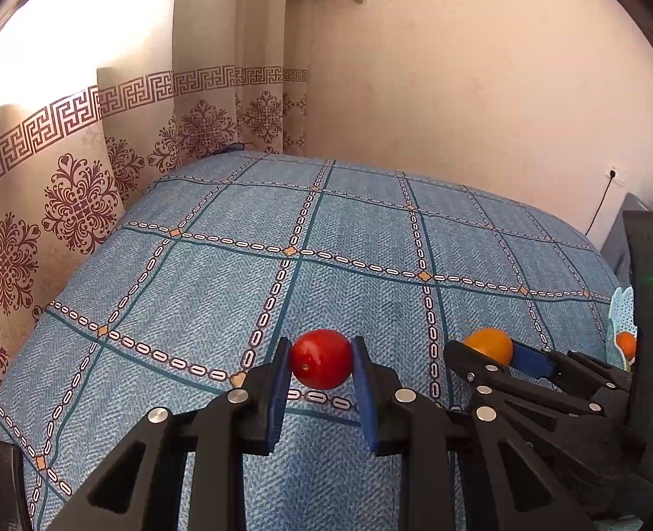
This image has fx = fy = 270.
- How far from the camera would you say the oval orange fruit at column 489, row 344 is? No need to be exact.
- 0.14 m.
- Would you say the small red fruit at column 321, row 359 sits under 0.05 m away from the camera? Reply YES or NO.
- NO.
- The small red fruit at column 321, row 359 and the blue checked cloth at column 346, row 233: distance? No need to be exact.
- 0.18 m.
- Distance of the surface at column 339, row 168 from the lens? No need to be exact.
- 0.44 m.
